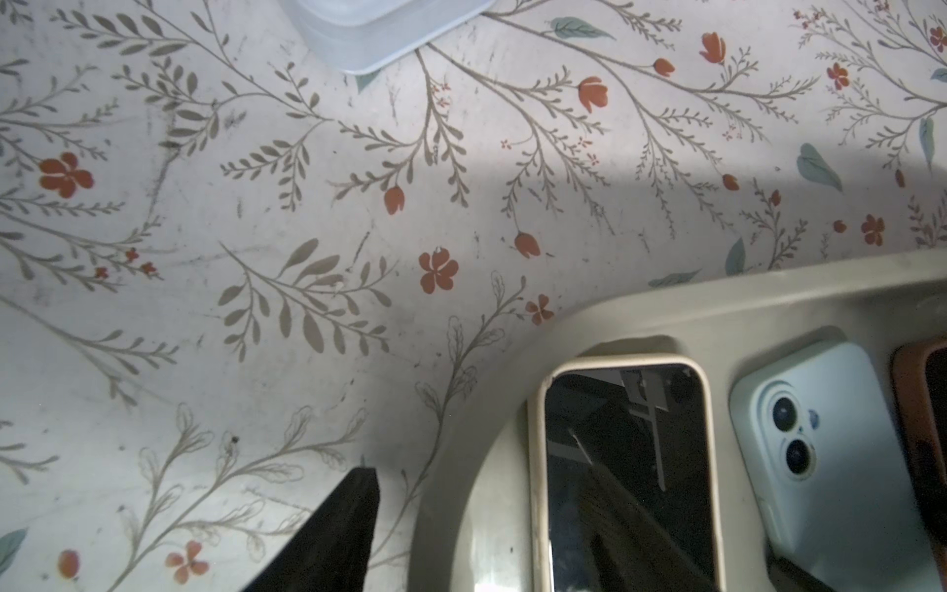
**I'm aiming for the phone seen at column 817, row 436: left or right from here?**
That's right.

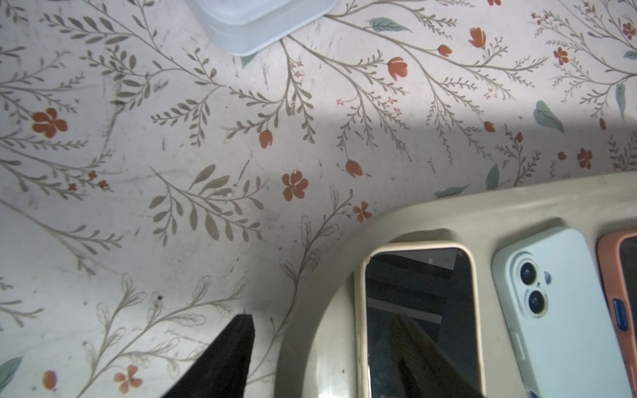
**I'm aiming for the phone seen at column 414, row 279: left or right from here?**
That's right.

